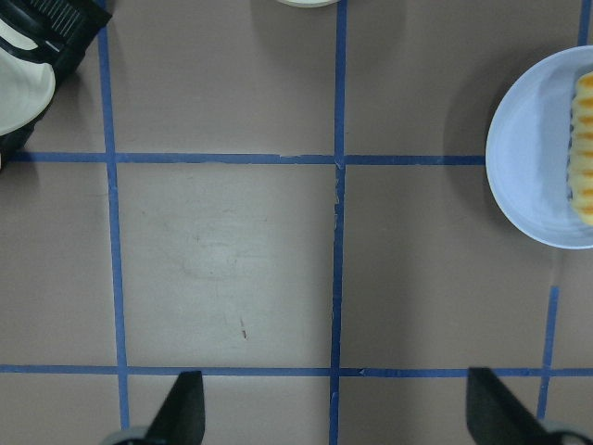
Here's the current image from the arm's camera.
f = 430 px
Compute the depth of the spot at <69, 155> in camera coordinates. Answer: 45.2 centimeters
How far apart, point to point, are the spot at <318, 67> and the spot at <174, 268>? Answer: 26.3 centimeters
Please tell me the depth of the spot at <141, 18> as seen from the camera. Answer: 43.1 centimeters
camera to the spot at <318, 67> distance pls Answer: 43.9 centimeters
